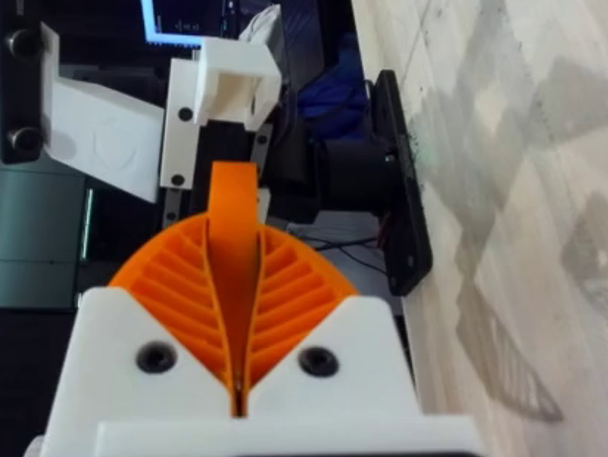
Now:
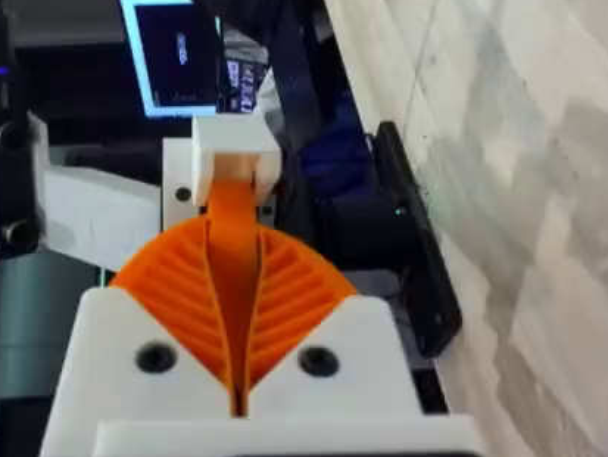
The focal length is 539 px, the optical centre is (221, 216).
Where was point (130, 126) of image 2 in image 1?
[128, 49]
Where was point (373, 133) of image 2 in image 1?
[372, 80]
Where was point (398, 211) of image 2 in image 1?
[387, 158]
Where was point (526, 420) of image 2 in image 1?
[475, 352]
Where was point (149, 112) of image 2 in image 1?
[150, 38]
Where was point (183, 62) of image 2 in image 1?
out of view
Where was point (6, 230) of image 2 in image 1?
[12, 136]
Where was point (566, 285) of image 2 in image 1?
[527, 234]
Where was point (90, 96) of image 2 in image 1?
[89, 14]
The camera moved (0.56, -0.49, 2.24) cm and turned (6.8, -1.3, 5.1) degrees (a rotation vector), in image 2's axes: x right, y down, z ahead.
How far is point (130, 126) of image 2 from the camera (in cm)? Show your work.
Same point in image 1: (128, 49)
Lens distortion: small
With the camera's turn undone = (128, 49) rotated by (-6.8, 1.3, -5.1) degrees = (132, 125)
Shift in x = 132 − 130 = 2 px, too small to triangulate
Depth ≈ 282.7 cm
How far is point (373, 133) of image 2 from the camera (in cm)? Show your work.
Same point in image 1: (372, 80)
Lens distortion: small
With the camera's turn undone = (372, 80) rotated by (-6.8, 1.3, -5.1) degrees = (372, 133)
Shift in x = 372 − 373 = -1 px, too small to triangulate
Depth ≈ 53.7 cm
